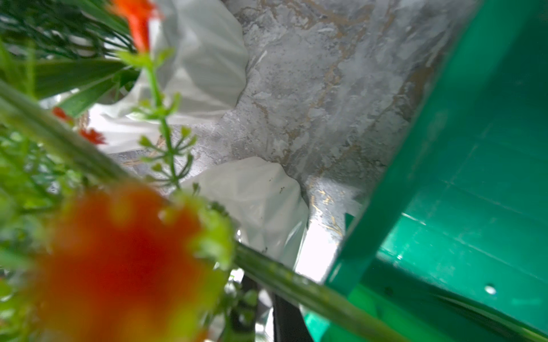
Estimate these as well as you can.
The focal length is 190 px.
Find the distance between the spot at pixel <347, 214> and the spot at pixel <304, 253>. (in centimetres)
4.8 centimetres
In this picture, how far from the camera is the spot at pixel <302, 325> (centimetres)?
6.0 centimetres
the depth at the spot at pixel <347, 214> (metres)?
0.139 metres
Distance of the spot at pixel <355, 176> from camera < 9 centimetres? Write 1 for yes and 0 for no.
0
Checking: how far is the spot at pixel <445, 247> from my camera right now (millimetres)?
121 millimetres
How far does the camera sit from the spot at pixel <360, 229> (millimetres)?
83 millimetres
